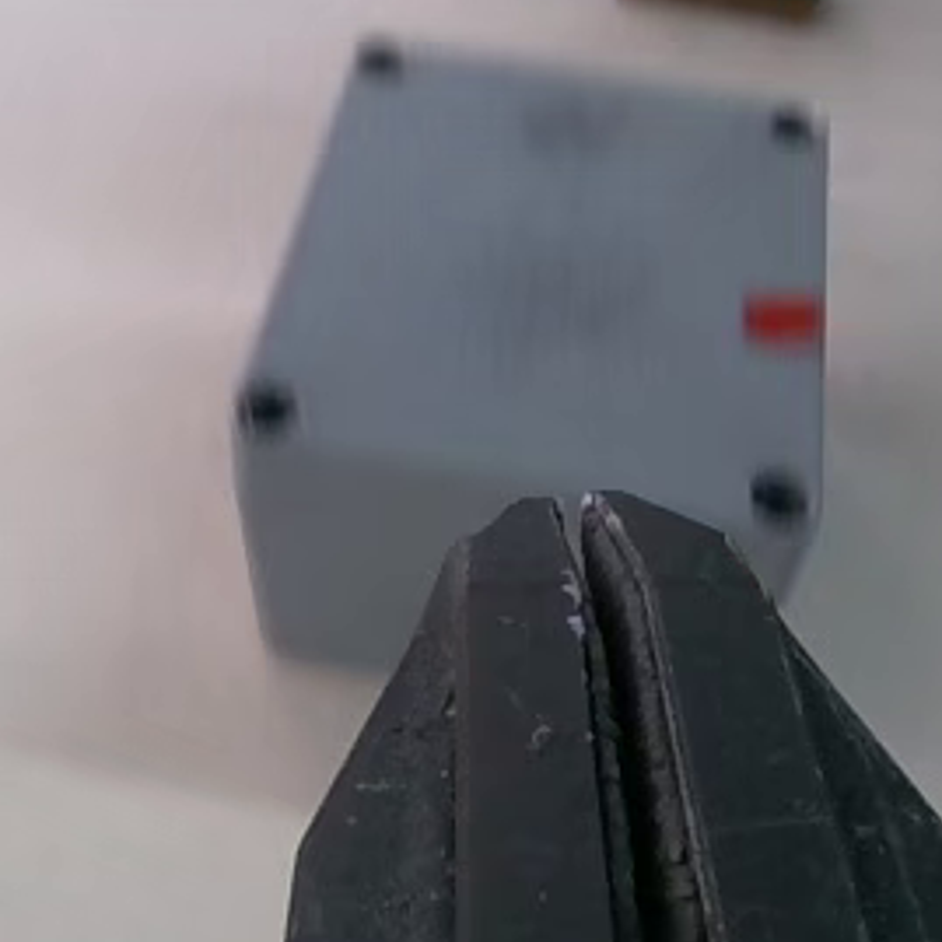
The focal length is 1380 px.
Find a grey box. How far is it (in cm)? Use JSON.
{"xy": [555, 278], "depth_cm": 18.4}
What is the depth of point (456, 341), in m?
0.18
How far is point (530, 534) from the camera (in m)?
0.09
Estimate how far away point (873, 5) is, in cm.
31.5
